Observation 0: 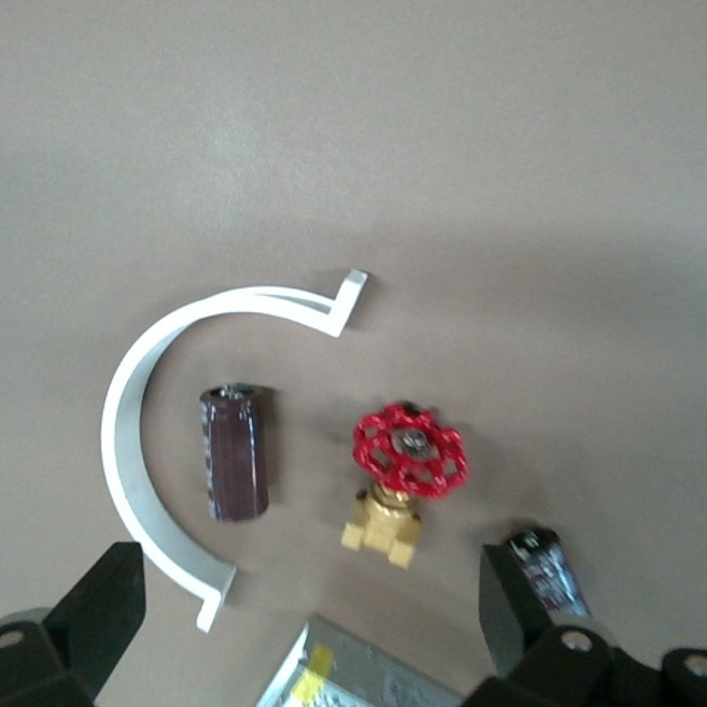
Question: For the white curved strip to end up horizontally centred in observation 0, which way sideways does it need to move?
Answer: Right

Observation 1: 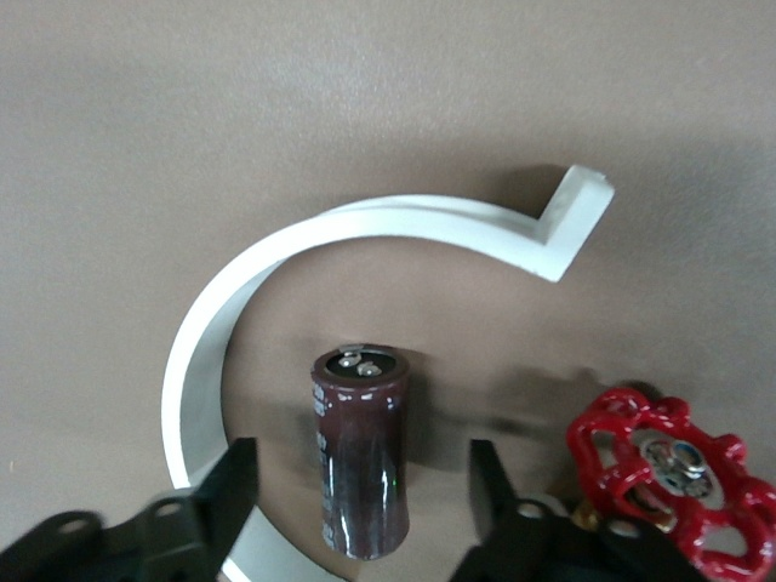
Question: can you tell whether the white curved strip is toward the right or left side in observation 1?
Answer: Right

